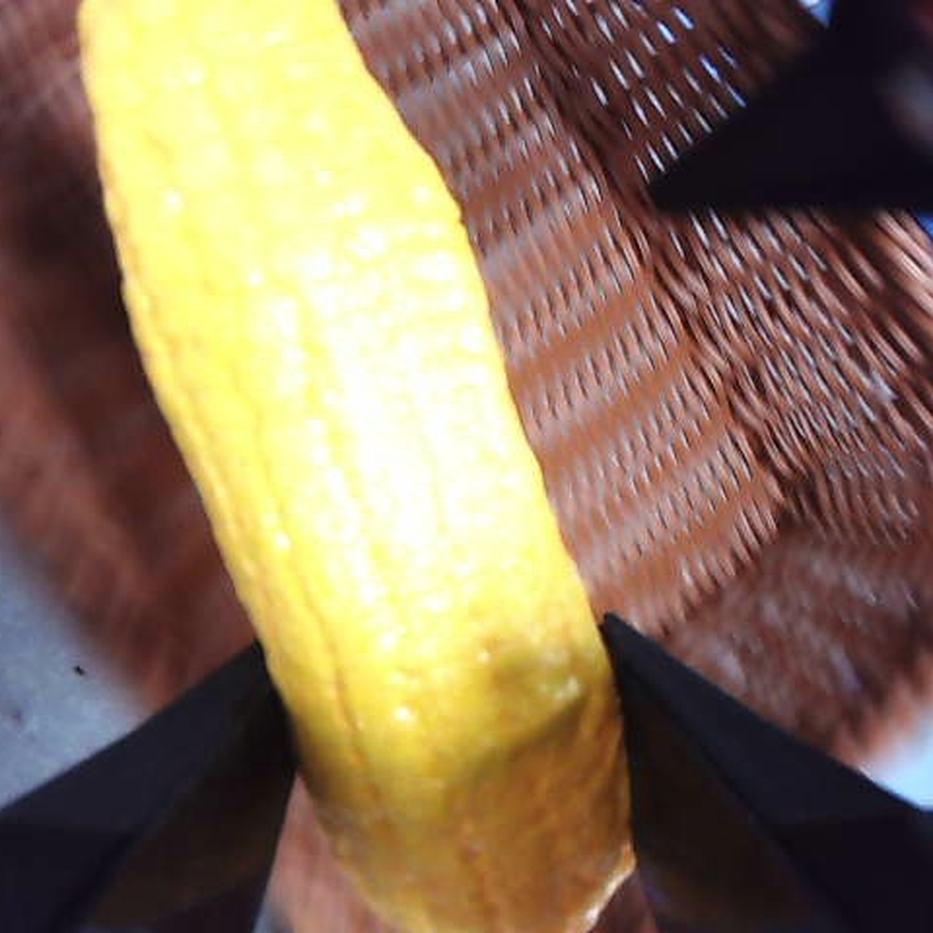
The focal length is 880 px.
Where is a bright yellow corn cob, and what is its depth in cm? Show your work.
Position in the image: (362, 488)
Edges: (206, 509), (516, 406)
Apparent size = √((516 - 206)² + (509 - 406)²) = 327 px
True size ≈ 4.8 cm
Distance from the camera = focal length × true size / apparent size = 880 × 4.8 / 327 = 12.9 cm
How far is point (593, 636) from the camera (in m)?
0.138
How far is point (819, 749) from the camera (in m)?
0.110
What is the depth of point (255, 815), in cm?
13.1
